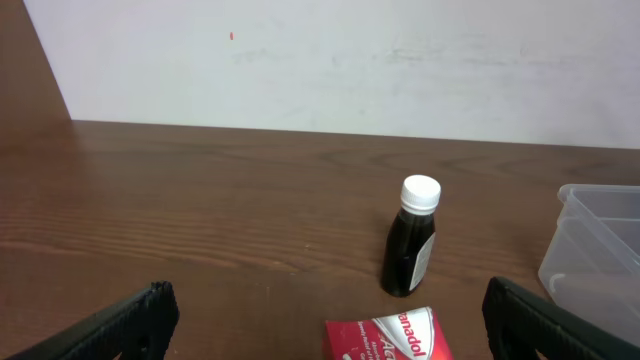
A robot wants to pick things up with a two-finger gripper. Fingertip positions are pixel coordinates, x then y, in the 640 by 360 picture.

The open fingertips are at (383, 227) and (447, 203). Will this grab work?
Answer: Yes

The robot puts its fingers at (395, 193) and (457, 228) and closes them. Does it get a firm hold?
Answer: Yes

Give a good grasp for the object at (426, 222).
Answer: [[385, 210], [447, 224]]

